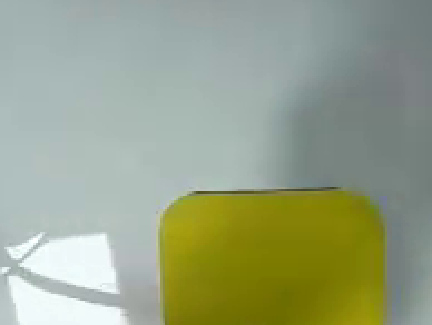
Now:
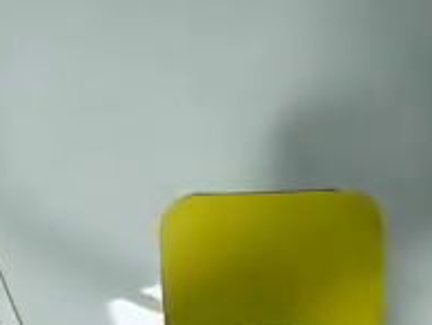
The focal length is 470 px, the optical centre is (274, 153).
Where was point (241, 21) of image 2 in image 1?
out of view
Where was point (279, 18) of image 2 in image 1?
out of view
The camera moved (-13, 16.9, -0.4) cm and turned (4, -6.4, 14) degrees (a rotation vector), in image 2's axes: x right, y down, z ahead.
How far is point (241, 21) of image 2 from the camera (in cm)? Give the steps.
Match in image 1: out of view, so can't triangulate
Depth: about 19.5 cm
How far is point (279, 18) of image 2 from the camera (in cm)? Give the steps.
Match in image 1: out of view, so can't triangulate
Depth: about 19.5 cm
